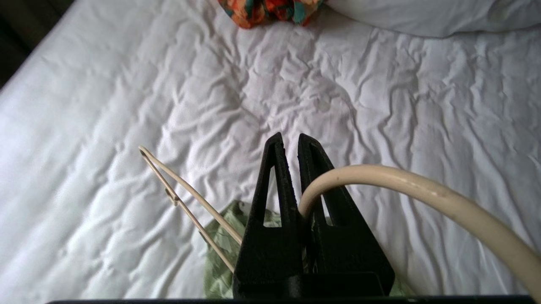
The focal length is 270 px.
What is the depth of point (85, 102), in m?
0.540
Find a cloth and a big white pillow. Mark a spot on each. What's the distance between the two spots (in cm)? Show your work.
Cloth: pixel (250, 13), depth: about 60.9 cm
Big white pillow: pixel (434, 18), depth: about 60.8 cm
Offset in the image plane: about 41.7 cm
Depth offset = 60.9 - 60.8 = 0.1 cm
Total distance = sqrt(offset in the image plane^2 + depth offset^2) = sqrt(41.7^2 + 0.1^2) = 41.7 cm
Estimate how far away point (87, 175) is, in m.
0.492
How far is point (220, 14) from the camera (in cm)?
64.4
